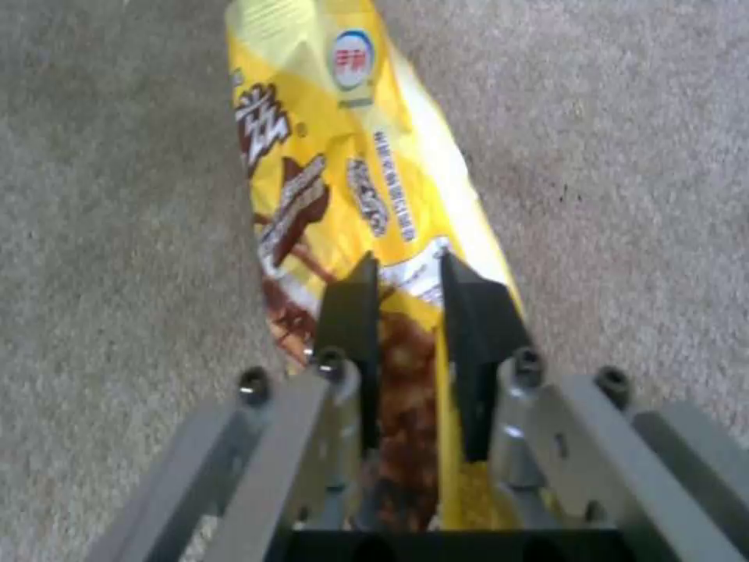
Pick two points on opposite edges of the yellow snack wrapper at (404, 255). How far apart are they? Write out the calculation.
Actual size ≈ 7.9 cm
Endpoints: (262, 278), (496, 241)
Size in the image = sqrt((496 - 262)^2 + (278 - 241)^2) = 237 px
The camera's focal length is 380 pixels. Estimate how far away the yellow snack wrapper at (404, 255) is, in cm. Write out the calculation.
Depth = focal length * actual size / size in the image = 380 * 7.9 / 237 = 12.7 cm
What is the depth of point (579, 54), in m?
0.172
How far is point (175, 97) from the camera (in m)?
0.181
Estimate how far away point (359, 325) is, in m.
0.095
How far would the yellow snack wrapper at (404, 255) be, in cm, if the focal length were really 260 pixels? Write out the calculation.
Depth = focal length * actual size / size in the image = 260 * 7.9 / 237 = 8.7 cm
